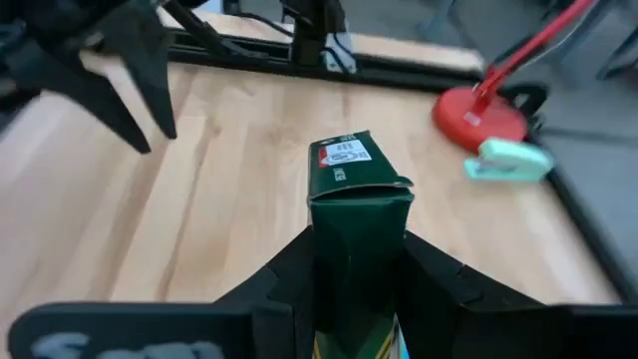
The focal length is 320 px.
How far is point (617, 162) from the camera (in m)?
1.99
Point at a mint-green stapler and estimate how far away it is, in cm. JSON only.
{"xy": [512, 161], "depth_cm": 43.4}
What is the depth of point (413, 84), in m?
0.57
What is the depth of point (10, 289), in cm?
27.6
